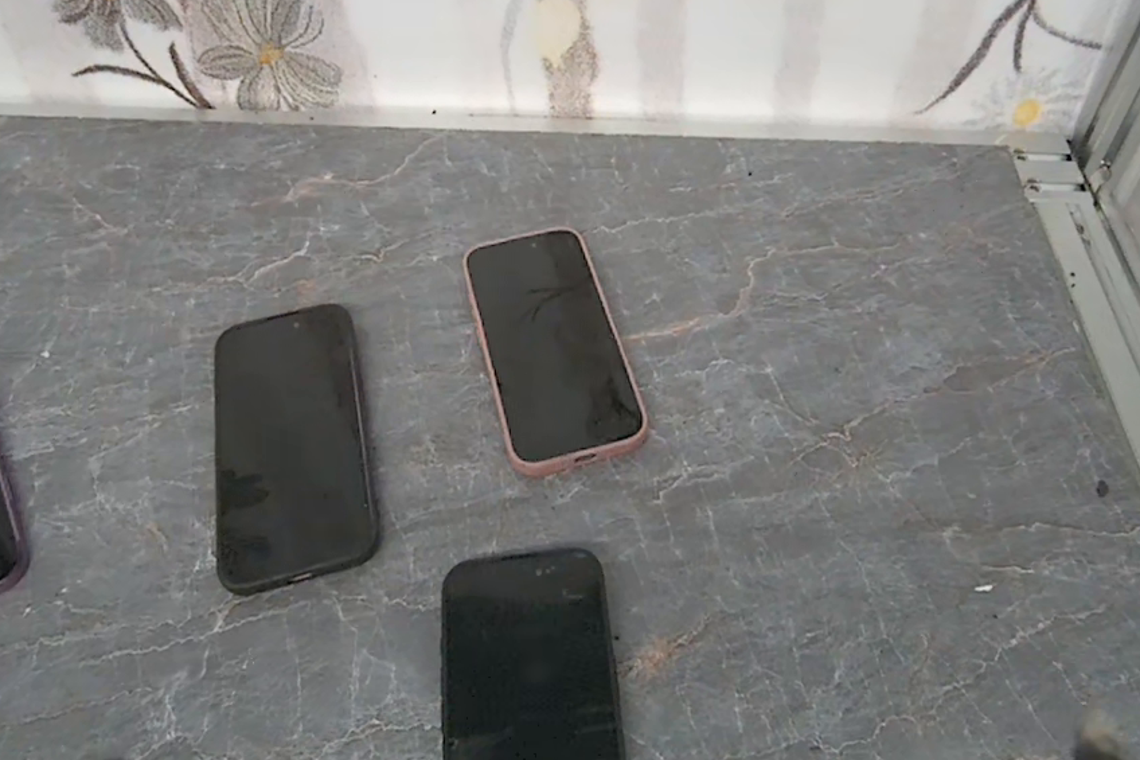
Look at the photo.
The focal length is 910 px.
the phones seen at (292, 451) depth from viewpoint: 46.1 cm.
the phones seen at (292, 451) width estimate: 7.7 cm.
